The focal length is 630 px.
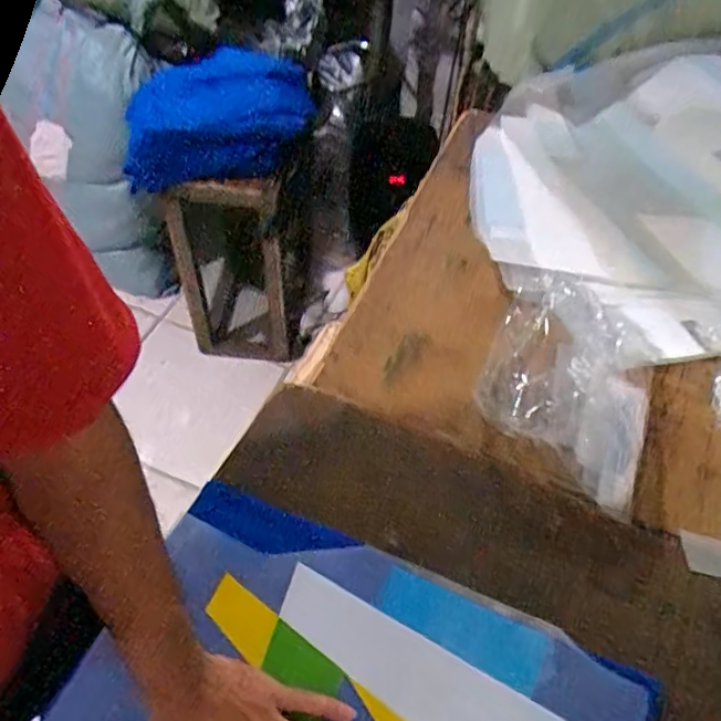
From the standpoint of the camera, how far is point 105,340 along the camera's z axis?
16.14 inches

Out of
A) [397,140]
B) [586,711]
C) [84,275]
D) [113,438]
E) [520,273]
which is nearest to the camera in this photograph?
[84,275]

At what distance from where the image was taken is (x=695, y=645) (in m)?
0.586

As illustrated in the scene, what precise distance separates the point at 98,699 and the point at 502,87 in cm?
97.4

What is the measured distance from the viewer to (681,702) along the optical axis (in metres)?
0.558

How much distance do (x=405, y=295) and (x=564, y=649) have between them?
479 millimetres

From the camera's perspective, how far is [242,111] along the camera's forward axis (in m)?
1.302

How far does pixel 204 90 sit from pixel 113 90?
216 millimetres

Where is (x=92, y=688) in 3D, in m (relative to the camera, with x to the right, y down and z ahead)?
(-0.212, 0.259, 0.495)

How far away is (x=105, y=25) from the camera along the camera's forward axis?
1.373m

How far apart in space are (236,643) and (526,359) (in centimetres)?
43.9

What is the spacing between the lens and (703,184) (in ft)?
3.407

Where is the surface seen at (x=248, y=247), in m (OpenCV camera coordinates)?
(-0.257, -0.259, 1.435)

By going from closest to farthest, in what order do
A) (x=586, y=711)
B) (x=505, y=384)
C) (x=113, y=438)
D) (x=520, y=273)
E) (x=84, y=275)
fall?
1. (x=84, y=275)
2. (x=113, y=438)
3. (x=586, y=711)
4. (x=505, y=384)
5. (x=520, y=273)

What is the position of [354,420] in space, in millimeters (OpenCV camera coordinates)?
(-7, 67, 698)

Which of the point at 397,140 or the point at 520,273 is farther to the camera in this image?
the point at 397,140

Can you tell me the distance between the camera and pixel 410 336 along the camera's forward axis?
779 mm

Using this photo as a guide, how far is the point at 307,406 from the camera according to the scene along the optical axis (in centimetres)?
70.5

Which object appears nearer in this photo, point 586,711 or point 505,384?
point 586,711

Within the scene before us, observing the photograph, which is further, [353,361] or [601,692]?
[353,361]

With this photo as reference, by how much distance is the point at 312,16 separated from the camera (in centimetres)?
175.5

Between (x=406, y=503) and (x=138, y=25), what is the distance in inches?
49.44

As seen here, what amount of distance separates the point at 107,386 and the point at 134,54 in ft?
4.019
